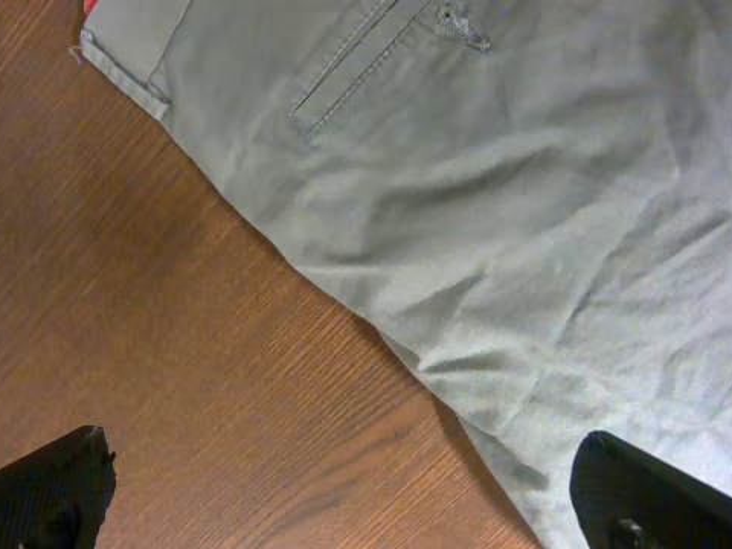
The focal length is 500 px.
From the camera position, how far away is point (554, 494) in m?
0.226

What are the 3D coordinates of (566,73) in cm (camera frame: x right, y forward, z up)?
(8.3, 20.8, 8.3)

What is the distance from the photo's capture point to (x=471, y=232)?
0.216 m

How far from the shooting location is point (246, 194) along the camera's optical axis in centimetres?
22.9

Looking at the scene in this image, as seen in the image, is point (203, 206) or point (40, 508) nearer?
point (40, 508)

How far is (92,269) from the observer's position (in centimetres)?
24.7

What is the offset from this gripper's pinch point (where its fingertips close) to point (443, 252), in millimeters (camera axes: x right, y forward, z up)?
(38, 123, 44)

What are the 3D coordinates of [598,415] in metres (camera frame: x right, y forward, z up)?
(0.101, 0.219, -0.061)

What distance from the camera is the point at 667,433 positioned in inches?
8.65

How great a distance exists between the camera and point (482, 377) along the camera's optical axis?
0.221 metres

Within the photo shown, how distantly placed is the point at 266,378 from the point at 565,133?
7.04 inches

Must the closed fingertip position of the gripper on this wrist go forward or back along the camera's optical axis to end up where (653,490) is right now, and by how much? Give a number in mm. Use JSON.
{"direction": "back", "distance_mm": 21}

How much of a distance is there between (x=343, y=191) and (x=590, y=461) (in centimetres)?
15.7

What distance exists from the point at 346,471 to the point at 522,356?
108mm

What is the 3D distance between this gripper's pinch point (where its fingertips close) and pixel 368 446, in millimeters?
166

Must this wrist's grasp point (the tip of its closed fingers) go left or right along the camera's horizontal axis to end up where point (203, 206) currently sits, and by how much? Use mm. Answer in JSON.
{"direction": "left", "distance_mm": 76}

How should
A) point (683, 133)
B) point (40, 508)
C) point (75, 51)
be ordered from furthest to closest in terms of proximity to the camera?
point (75, 51), point (683, 133), point (40, 508)

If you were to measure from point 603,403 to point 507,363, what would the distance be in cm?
4.4

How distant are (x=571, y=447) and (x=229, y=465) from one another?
0.166 meters

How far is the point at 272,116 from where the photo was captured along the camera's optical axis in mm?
222

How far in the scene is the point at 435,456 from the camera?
0.252 meters

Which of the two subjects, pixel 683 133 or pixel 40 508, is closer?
pixel 40 508

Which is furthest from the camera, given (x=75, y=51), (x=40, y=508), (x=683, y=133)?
(x=75, y=51)

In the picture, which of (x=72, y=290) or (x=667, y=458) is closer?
(x=667, y=458)

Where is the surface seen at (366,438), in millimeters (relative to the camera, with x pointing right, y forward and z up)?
(0, 251, -83)

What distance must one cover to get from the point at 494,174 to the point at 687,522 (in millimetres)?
165

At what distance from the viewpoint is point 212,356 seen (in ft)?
0.818
